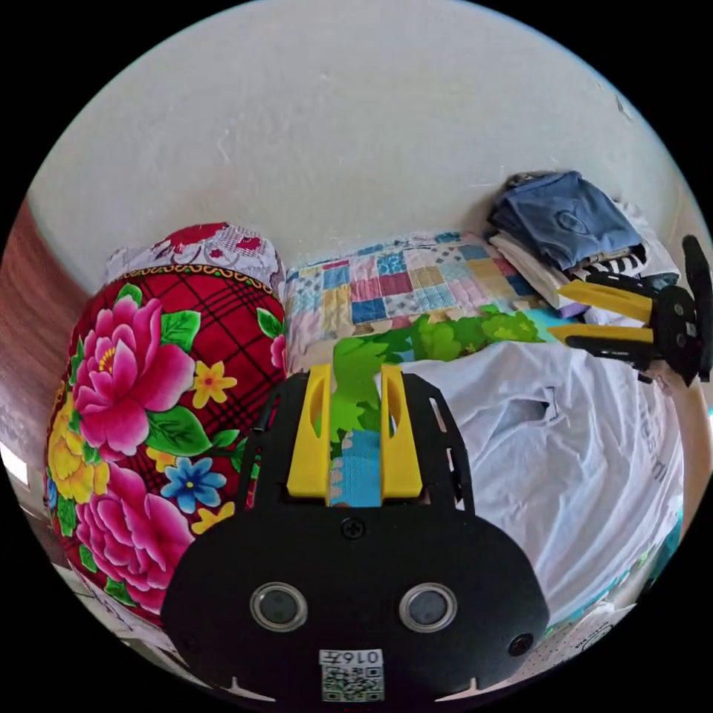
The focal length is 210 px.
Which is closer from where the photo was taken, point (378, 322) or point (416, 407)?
point (416, 407)

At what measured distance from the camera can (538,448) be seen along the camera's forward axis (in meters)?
0.21

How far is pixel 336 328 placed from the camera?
417 mm

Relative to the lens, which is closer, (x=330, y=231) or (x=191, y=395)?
(x=191, y=395)

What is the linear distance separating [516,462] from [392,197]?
1.837 ft

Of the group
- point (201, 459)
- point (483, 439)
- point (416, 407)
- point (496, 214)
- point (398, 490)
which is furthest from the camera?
point (496, 214)

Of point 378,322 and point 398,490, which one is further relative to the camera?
point 378,322

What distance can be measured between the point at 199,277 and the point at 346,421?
0.33m

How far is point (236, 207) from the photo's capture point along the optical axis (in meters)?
0.37

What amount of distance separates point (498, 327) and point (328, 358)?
316 mm

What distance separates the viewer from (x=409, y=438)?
7.6cm

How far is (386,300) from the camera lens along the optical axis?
0.44m

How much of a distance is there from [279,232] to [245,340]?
0.33 m

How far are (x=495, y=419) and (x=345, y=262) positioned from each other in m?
0.49

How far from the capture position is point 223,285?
292 millimetres

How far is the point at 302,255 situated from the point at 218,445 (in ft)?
1.60

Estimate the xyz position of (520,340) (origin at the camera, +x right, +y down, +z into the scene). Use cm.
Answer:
(28.7, -3.1, 30.2)

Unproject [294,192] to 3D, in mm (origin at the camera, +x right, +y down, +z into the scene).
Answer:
(-136, -362, 370)

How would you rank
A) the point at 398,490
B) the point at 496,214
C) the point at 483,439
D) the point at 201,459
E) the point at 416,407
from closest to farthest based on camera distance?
the point at 398,490, the point at 416,407, the point at 201,459, the point at 483,439, the point at 496,214

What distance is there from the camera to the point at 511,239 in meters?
0.36

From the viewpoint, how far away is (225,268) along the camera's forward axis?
12.06 inches

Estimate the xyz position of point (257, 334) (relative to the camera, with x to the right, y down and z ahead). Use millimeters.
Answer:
(-154, -34, 306)

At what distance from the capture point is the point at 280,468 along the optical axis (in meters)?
0.07
